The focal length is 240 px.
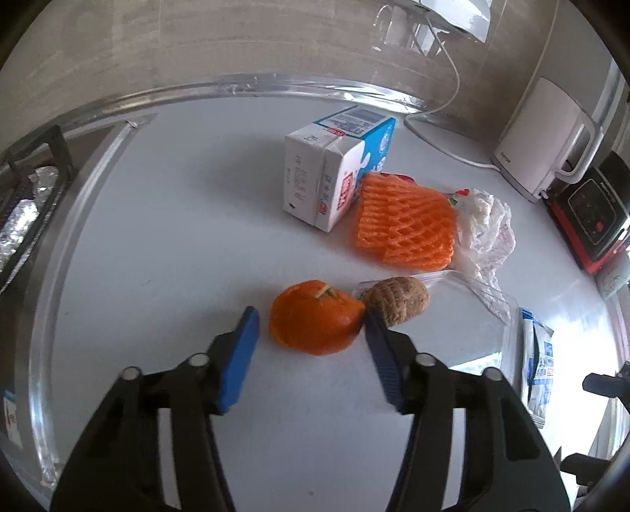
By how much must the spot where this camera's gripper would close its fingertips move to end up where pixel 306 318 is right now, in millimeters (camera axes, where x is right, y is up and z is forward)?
(-2, 7, -22)

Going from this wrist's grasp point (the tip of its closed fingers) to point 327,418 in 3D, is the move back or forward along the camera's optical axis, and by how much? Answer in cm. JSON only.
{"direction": "back", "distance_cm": 2.7}

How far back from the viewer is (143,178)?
17.6 centimetres

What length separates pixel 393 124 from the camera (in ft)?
0.565

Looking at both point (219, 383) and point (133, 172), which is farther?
point (133, 172)

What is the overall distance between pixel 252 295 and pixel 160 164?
16.7 centimetres

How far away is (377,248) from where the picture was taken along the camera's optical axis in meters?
0.154

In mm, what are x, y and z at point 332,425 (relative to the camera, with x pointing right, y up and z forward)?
(11, -86, 101)

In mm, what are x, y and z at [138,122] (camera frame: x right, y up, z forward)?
(-236, 183, 232)

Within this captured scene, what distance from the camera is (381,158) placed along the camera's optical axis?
0.634 feet

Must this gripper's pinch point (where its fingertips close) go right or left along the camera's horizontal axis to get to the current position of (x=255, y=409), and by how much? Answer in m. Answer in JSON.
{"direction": "left", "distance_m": 0.027}

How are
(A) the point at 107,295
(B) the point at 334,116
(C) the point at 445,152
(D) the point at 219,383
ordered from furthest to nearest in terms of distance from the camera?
(C) the point at 445,152 > (B) the point at 334,116 > (A) the point at 107,295 > (D) the point at 219,383

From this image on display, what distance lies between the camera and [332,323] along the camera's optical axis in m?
0.107

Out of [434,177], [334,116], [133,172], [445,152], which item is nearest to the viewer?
[334,116]

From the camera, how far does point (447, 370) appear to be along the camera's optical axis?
2.64 inches

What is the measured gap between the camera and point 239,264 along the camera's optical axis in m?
0.146

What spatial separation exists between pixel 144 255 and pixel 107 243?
4.0cm

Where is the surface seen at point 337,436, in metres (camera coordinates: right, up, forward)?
(0.014, -0.092, 0.098)

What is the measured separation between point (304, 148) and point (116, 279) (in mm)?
146

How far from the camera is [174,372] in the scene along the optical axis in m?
0.065

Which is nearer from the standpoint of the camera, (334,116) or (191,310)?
(191,310)

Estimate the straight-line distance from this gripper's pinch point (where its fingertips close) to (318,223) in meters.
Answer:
0.066

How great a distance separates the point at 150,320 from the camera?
0.114m

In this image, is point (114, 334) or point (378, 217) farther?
point (378, 217)

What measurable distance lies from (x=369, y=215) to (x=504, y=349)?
0.158m

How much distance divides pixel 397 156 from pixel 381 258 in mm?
173

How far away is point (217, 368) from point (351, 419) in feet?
0.254
